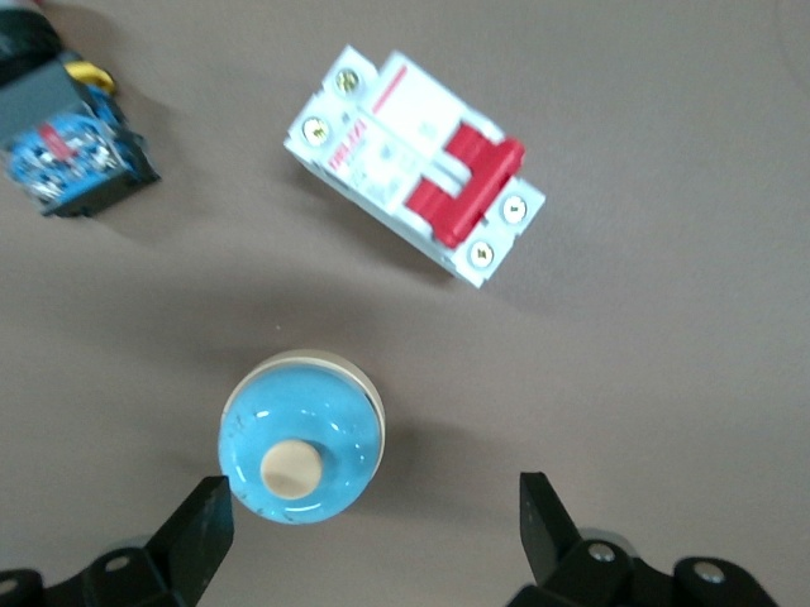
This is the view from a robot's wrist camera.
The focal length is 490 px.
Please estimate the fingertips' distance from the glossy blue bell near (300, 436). 3.0 centimeters
